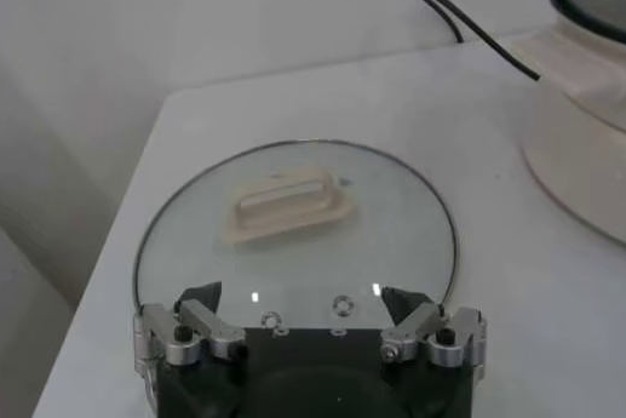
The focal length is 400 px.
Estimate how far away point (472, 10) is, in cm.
57.3
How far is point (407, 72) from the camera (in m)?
0.553
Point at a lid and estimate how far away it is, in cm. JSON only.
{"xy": [310, 223], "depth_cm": 32.2}
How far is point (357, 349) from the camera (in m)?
0.155
